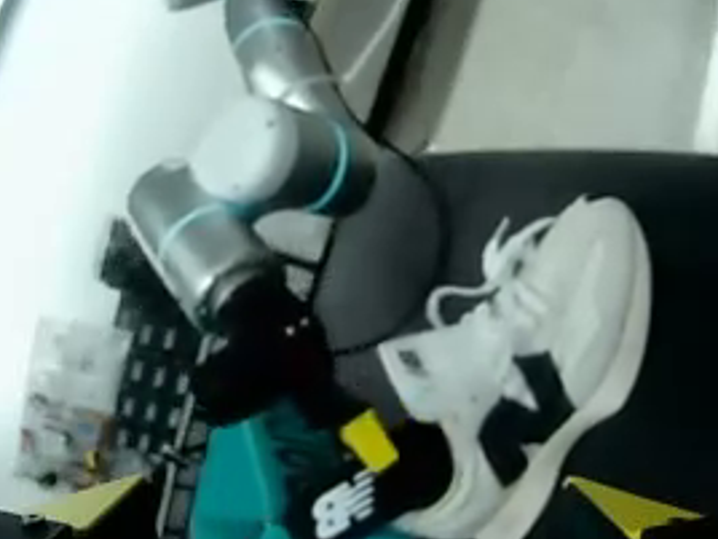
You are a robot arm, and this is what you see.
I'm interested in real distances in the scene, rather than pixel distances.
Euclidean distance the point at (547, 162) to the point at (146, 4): 303 cm.
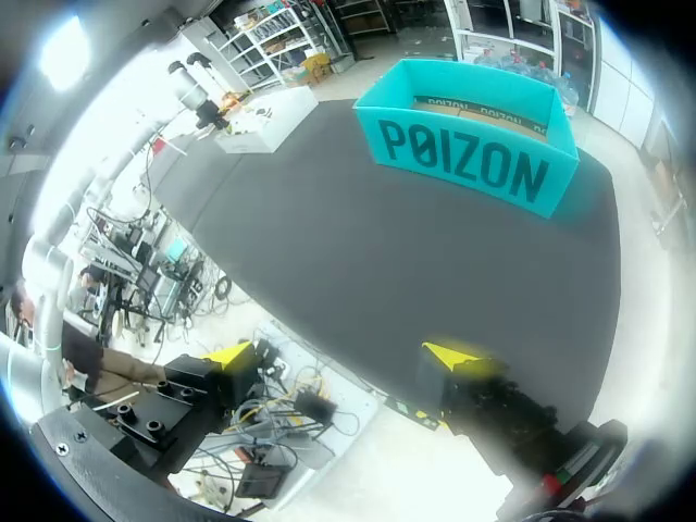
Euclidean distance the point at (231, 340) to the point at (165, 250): 195 cm.
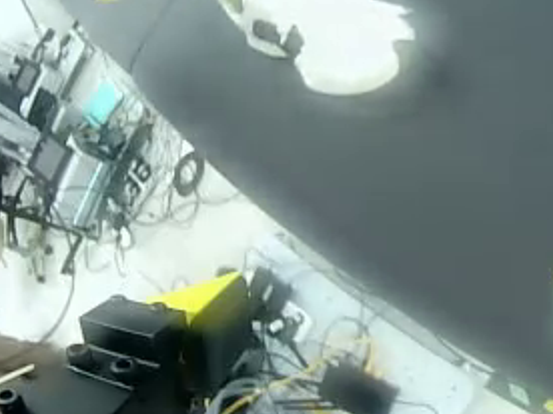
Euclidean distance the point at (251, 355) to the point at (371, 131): 99 cm.
